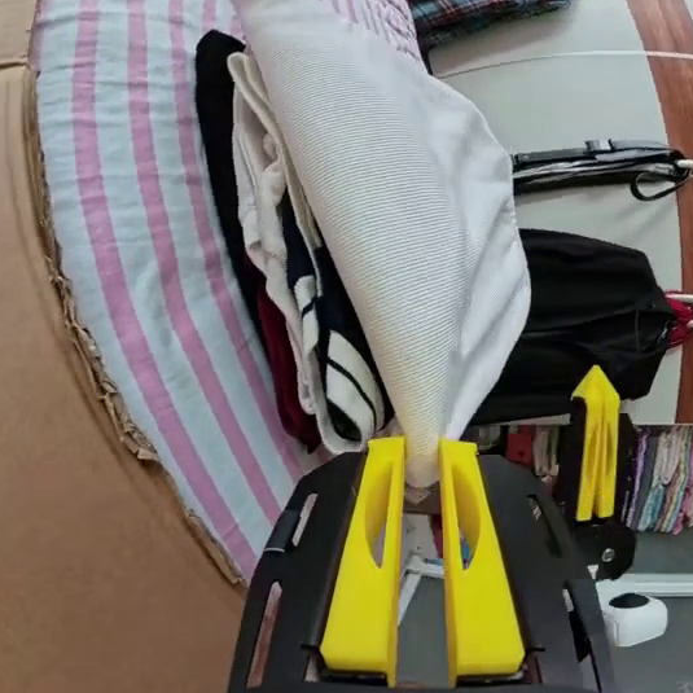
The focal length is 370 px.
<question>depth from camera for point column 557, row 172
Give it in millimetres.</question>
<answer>1321 millimetres</answer>
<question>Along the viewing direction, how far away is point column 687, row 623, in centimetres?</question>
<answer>87.5 centimetres</answer>
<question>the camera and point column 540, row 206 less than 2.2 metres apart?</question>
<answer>Yes</answer>
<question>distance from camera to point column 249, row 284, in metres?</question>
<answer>0.331 metres</answer>
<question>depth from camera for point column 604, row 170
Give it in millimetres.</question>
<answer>1208 millimetres</answer>
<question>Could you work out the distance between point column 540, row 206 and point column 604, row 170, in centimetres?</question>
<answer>32.2 centimetres</answer>
